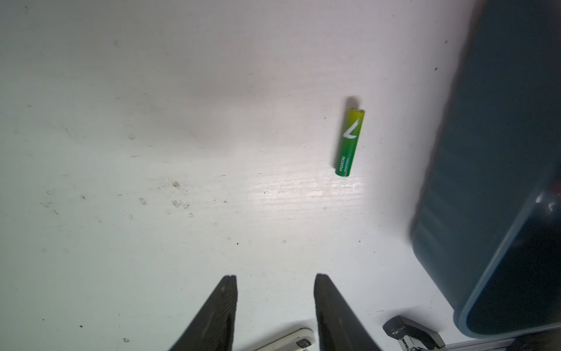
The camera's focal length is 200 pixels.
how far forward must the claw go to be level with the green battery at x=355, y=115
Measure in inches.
2.3 in
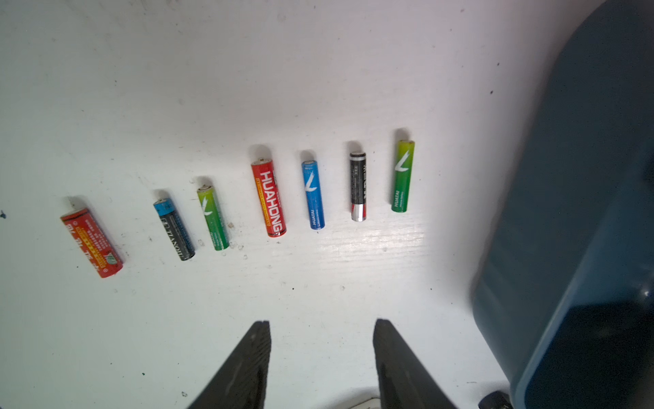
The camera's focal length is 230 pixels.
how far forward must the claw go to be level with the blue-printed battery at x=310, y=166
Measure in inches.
2.9 in
